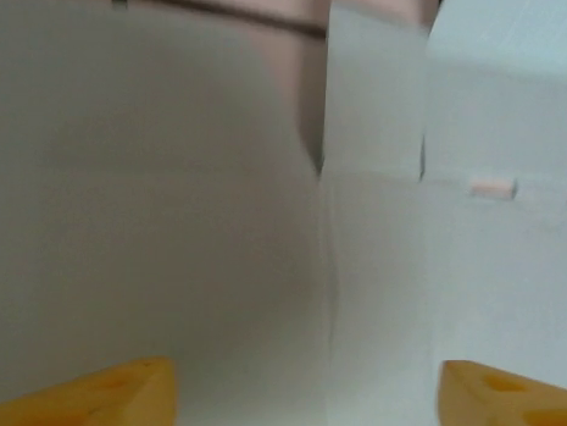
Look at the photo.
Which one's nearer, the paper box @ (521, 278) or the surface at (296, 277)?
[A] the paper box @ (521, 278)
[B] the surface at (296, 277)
[B]
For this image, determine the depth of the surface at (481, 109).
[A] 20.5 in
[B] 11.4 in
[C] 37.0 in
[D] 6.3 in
[D]
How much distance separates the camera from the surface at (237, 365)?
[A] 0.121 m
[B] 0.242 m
[A]
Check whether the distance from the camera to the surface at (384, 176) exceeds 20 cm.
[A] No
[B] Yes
[A]
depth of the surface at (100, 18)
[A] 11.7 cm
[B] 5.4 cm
[A]
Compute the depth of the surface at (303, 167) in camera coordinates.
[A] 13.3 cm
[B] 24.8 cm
[A]
